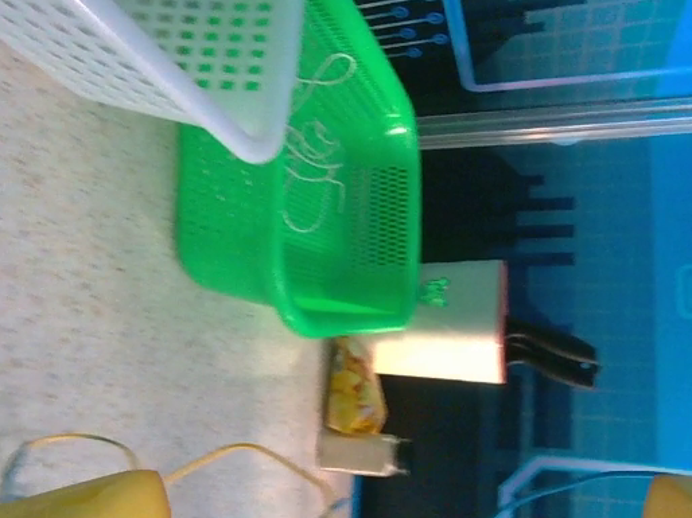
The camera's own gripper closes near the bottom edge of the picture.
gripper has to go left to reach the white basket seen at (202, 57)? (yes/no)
Yes.
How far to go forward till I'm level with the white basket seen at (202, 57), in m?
0.254
